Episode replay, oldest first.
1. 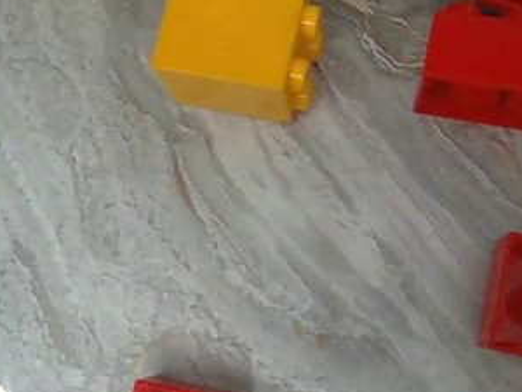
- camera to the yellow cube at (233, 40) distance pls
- 19.0 centimetres
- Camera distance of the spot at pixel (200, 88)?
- 20.0 centimetres
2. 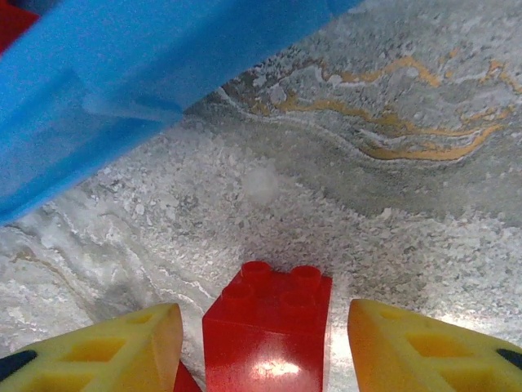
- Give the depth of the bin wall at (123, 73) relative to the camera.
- 5.0 centimetres
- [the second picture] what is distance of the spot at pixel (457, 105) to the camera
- 8.4 centimetres
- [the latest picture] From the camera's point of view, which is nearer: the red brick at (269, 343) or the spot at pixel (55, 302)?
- the red brick at (269, 343)
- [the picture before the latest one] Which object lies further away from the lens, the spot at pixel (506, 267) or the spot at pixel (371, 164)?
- the spot at pixel (371, 164)
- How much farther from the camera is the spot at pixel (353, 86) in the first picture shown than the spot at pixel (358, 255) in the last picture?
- 11.7 centimetres
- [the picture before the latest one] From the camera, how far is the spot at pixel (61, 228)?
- 22.0 centimetres
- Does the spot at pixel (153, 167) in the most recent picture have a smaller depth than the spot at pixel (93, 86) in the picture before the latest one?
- yep
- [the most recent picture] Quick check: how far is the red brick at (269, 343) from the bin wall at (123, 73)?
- 6.7 centimetres
